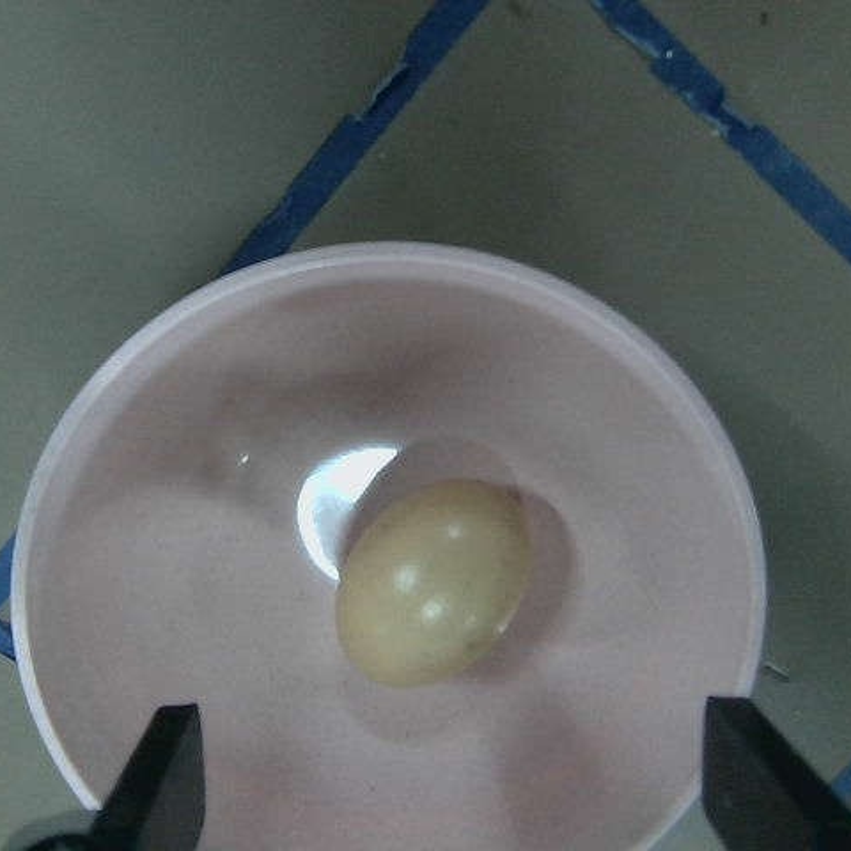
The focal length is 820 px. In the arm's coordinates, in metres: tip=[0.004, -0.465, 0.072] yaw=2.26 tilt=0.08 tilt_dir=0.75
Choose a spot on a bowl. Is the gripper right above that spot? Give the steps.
Bowl: pixel (325, 382)
Spot straight below the gripper: (434, 644)
Gap right in the picture ≈ -0.026 m
Gap up in the picture ≈ 0.059 m
Picture right, in the arm's axes = (cos(yaw), sin(yaw)) = (cos(2.26), sin(2.26)) = (-0.636, 0.772)
Picture up, in the arm's axes = (-sin(yaw), cos(yaw)) = (-0.772, -0.636)
Move = gap right * picture right + gap up * picture up = -0.026 * (-0.636, 0.772) + 0.059 * (-0.772, -0.636) = (-0.029, -0.058) m
Target = tip + move = (0.004, -0.465) + (-0.029, -0.058) = (-0.025, -0.523) m
Distance to move = sqrt((-0.029)^2 + (-0.058)^2) = 0.065 m
Lined up (within 0.02 m)? 0.065 >= 0.02, so no
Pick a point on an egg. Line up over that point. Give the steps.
Egg: pixel (438, 571)
Spot straight below the gripper: (434, 644)
Gap right in the picture ≈ 0.001 m
Gap up in the picture ≈ 0.017 m
Picture right, in the arm's axes = (cos(yaw), sin(yaw)) = (cos(2.26), sin(2.26)) = (-0.636, 0.772)
Picture up, in the arm's axes = (-sin(yaw), cos(yaw)) = (-0.772, -0.636)
Move = gap right * picture right + gap up * picture up = 0.001 * (-0.636, 0.772) + 0.017 * (-0.772, -0.636) = (-0.014, -0.010) m
Target = tip + move = (0.004, -0.465) + (-0.014, -0.010) = (-0.010, -0.475) m
Distance to move = sqrt((-0.014)^2 + (-0.010)^2) = 0.017 m
Lined up to begin with (within 0.02 m)? 0.017 < 0.02, so yes
